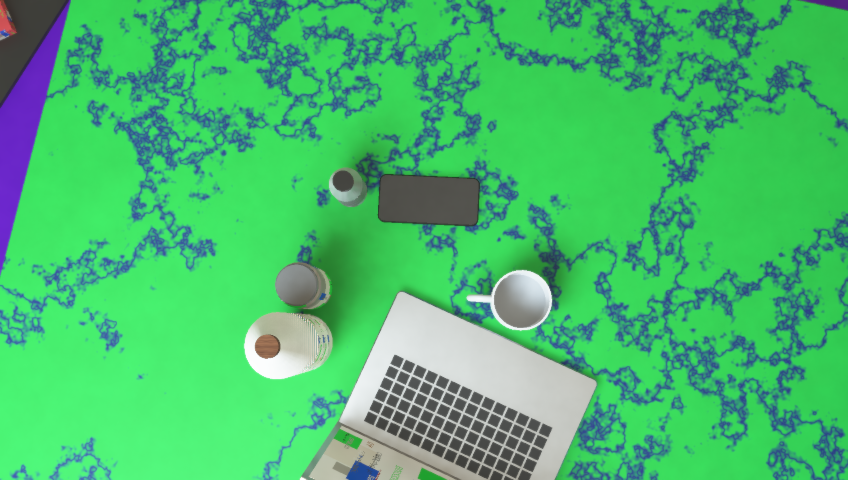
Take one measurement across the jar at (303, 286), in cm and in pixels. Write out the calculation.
Real span ≈ 6.3 cm
Opposite edges: (303, 263), (303, 308)
Span in the image = 308 − 263 = 45 px
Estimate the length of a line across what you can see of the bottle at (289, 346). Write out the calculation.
Real span ≈ 8.2 cm
Opposite edges: (289, 313), (289, 376)
Span in the image = 376 − 313 = 63 px
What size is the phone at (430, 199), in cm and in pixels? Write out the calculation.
Real span ≈ 15.3 cm
Opposite edges: (379, 197), (478, 202)
Span in the image = √((478 − 379)² + (202 − 197)²) = 99 px
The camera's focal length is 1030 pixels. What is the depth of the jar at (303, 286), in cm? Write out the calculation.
Depth = focal length × real span ÷ span in the image = 1030 × 6.3 ÷ 45 = 144.2 cm
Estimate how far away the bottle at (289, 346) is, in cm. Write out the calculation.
Depth = focal length × real span ÷ span in the image = 1030 × 8.2 ÷ 63 = 134.1 cm
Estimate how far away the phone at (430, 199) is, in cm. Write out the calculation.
Depth = focal length × real span ÷ span in the image = 1030 × 15.3 ÷ 99 = 159.2 cm
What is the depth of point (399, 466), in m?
1.51
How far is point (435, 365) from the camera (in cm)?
157.2
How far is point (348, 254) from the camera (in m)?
1.60
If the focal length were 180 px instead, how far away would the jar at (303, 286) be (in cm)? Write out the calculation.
Depth = focal length × real span ÷ span in the image = 180 × 6.3 ÷ 45 = 25.2 cm
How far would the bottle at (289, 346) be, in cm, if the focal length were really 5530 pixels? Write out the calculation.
Depth = focal length × real span ÷ span in the image = 5530 × 8.2 ÷ 63 = 719.8 cm
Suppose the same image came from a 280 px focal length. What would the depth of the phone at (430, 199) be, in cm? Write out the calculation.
Depth = focal length × real span ÷ span in the image = 280 × 15.3 ÷ 99 = 43.3 cm
